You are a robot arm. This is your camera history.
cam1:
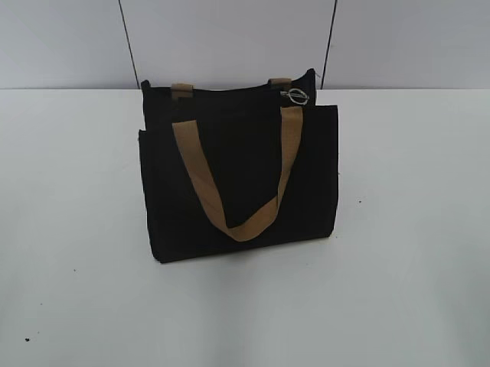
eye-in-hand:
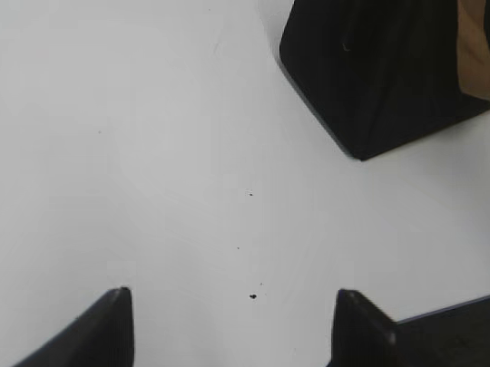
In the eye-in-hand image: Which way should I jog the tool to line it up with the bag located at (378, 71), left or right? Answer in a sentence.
That's right.
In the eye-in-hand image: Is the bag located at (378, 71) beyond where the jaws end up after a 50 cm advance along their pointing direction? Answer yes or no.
No
